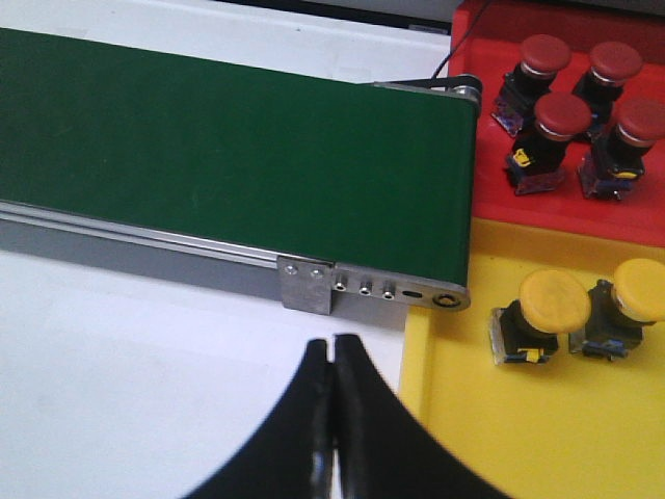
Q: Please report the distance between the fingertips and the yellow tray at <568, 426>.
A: 26.0 centimeters
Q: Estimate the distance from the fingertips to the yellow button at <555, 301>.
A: 19.9 centimeters
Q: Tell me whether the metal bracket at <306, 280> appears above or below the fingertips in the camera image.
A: above
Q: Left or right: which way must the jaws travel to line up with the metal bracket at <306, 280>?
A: left
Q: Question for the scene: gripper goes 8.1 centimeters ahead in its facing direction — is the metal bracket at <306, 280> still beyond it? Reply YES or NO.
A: YES
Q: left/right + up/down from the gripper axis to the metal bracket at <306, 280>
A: left by 1.9 centimeters, down by 6.3 centimeters
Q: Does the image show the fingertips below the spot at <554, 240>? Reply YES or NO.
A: YES
